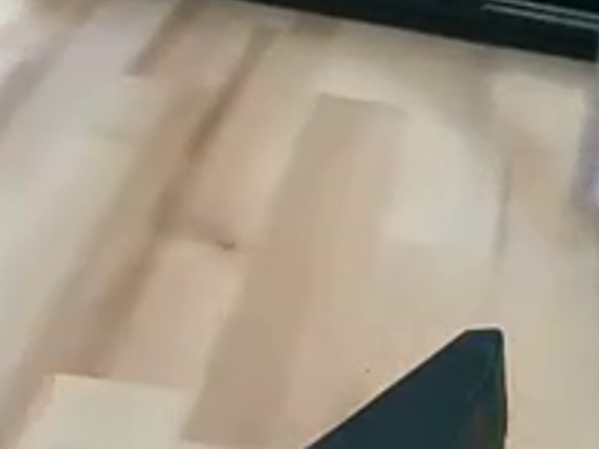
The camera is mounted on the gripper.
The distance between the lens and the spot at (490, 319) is 36.7 centimeters.
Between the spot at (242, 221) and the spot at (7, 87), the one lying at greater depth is the spot at (7, 87).
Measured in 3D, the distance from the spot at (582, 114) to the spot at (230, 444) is 26.4 centimeters.
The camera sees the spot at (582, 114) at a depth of 48.9 centimeters.
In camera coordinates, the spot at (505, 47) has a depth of 54.1 centimeters.
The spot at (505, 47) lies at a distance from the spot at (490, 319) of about 22.4 centimeters.
